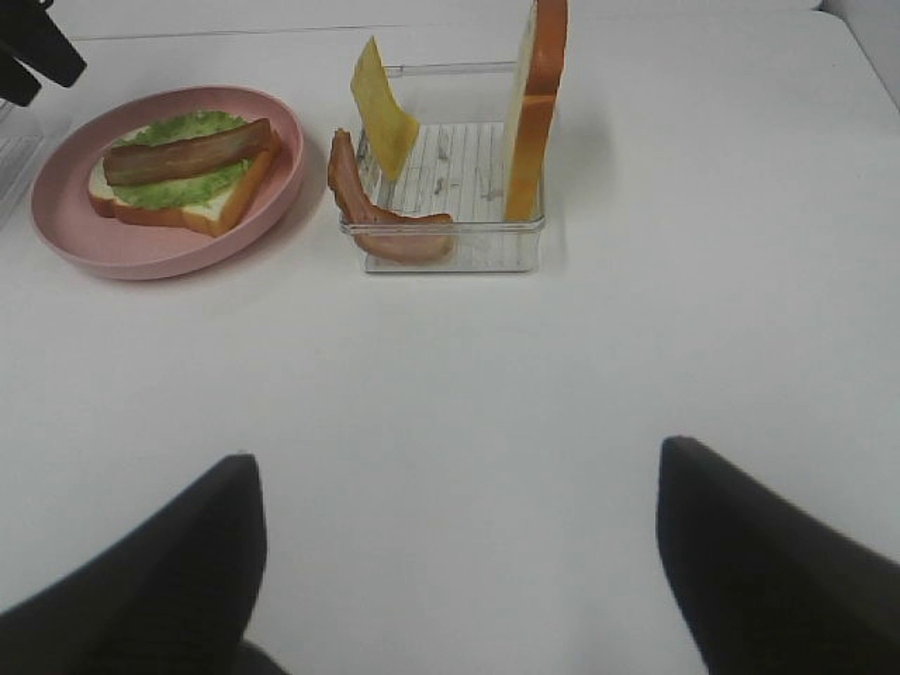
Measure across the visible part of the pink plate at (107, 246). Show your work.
Physical span ≈ 19.6 cm
Edge pixels: (37, 227), (303, 139)
Apparent span = √((303 − 37)² + (227 − 139)²) = 280 px
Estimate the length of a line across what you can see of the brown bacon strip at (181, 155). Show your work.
Physical span ≈ 12.1 cm
Edge pixels: (104, 171), (271, 138)
Apparent span = √((271 − 104)² + (171 − 138)²) = 170 px
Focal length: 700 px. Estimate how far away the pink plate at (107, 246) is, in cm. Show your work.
Depth = focal length × physical span ÷ apparent span = 700 × 19.6 ÷ 280 = 49.0 cm
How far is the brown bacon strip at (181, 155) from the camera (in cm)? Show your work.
Depth = focal length × physical span ÷ apparent span = 700 × 12.1 ÷ 170 = 49.8 cm
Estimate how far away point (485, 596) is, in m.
0.339
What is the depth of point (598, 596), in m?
0.335
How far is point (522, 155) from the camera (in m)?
0.451
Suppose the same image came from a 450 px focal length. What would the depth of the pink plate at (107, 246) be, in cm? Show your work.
Depth = focal length × physical span ÷ apparent span = 450 × 19.6 ÷ 280 = 31.5 cm
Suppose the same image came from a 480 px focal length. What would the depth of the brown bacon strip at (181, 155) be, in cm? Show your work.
Depth = focal length × physical span ÷ apparent span = 480 × 12.1 ÷ 170 = 34.2 cm
